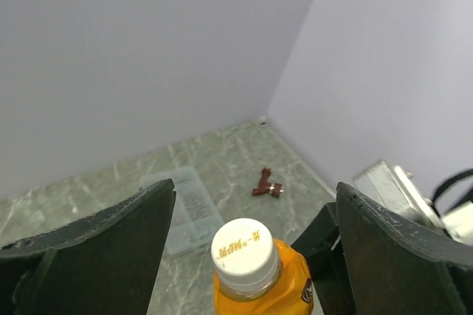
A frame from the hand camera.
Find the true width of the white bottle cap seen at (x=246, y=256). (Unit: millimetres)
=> Just about 28 millimetres.
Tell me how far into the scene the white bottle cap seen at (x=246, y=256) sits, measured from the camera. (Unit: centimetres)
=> 14.4 centimetres or so.
